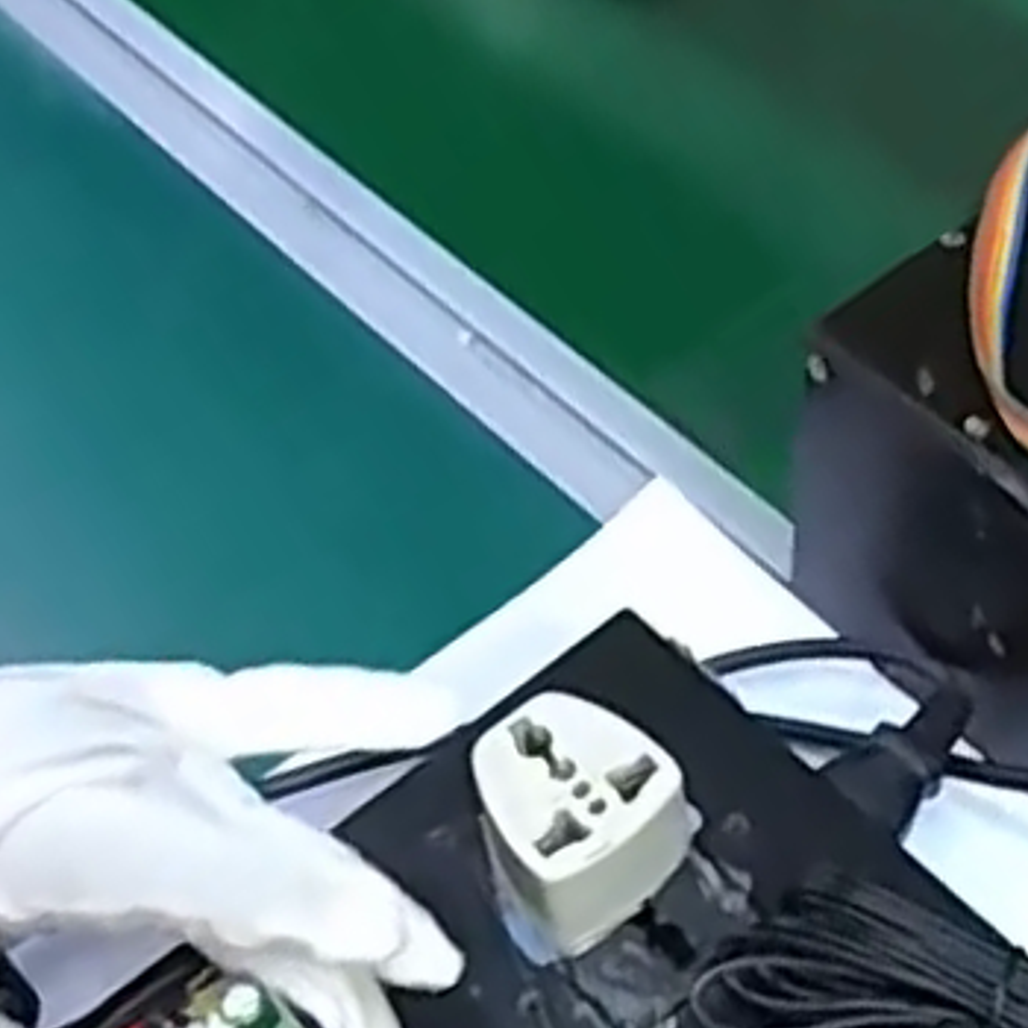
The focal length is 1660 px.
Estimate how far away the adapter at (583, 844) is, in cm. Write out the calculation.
Opposite edges: (497, 721), (642, 911)
Actual size ~ 5.0 cm
Apparent size = sqrt((642 - 497)**2 + (911 - 721)**2) = 239 px
Distance = focal length * actual size / apparent size = 1660 * 5.0 / 239 = 34.7 cm
